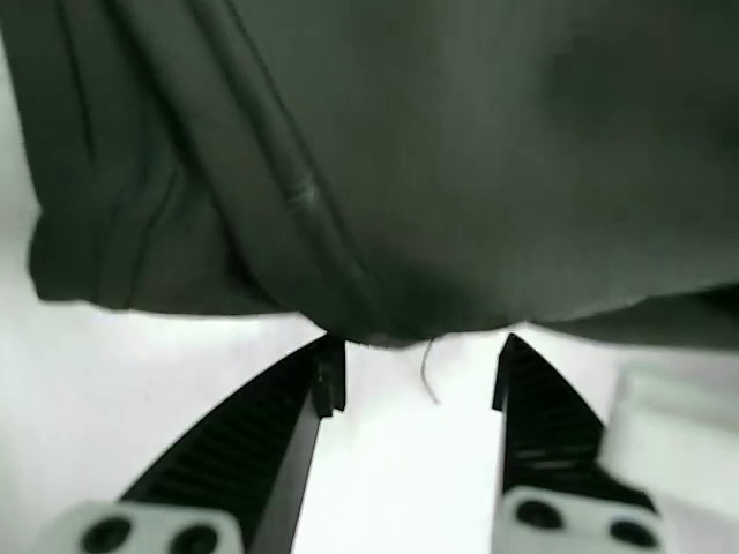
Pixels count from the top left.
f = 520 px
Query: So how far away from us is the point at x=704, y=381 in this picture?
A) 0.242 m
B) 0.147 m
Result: B)
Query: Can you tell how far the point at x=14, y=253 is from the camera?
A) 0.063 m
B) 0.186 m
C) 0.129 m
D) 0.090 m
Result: C)
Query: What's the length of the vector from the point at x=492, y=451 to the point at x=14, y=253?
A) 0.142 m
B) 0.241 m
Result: A)
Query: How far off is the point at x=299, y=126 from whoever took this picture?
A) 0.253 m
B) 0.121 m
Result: B)
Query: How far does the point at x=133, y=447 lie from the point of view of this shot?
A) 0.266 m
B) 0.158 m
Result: B)
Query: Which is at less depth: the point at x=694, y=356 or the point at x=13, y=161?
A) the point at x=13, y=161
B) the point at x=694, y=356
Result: A)
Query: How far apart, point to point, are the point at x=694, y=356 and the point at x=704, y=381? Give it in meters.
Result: 0.010 m
